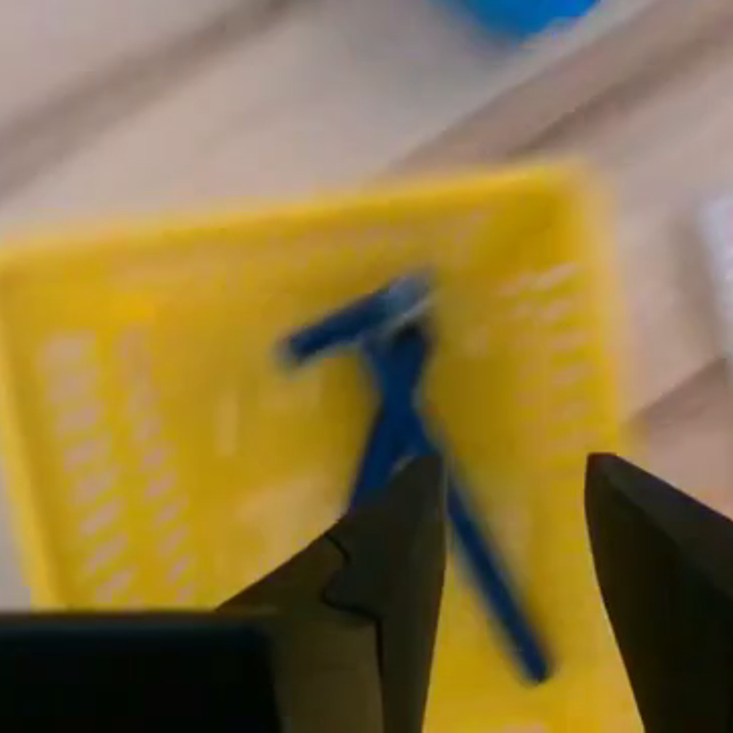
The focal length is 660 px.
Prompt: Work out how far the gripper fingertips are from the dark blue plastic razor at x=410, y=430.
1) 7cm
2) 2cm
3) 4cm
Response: 1

